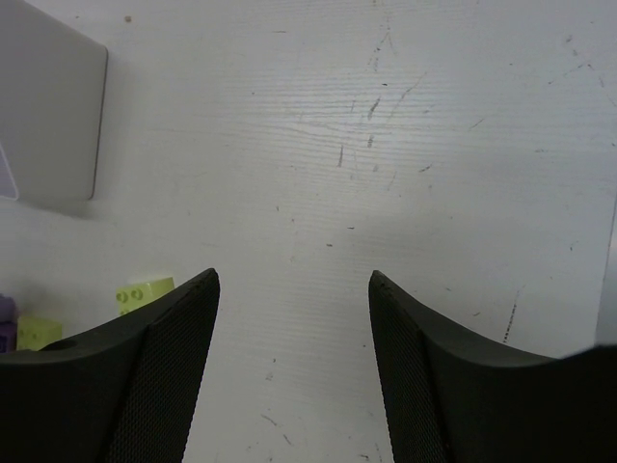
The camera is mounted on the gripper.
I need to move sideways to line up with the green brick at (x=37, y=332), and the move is 25 cm left.
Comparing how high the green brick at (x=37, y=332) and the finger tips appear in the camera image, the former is lower.
